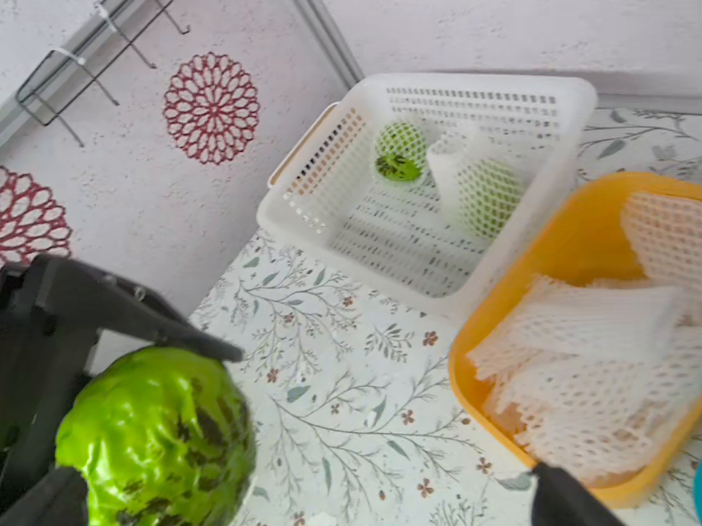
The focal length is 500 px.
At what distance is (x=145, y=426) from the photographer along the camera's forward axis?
0.153 meters

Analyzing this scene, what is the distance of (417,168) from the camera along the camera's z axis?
64.9 cm

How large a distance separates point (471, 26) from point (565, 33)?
0.424 feet

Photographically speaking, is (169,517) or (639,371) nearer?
(169,517)

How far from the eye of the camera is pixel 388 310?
23.53 inches

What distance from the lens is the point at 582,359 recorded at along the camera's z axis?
0.381 meters

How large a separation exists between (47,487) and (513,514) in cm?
40.7

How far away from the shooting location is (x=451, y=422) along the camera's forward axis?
48.5 centimetres

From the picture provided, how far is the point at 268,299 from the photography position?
0.715m

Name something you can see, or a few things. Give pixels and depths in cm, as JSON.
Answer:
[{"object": "orange tray", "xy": [568, 217], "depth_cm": 47.3}, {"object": "bare green custard apple", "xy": [161, 453], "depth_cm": 15.2}, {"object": "white basket", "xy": [344, 149], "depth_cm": 71.1}]

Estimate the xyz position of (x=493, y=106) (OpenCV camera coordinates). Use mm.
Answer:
(162, -171, 579)

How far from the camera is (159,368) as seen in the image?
0.164 m

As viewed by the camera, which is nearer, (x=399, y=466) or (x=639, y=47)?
(x=399, y=466)

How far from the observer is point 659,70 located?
57.3cm

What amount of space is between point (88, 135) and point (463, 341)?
0.582 m

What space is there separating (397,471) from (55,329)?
36.7cm

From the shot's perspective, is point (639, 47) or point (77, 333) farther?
point (639, 47)

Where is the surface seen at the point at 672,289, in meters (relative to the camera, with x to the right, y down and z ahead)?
(0.213, 0.014, 0.357)
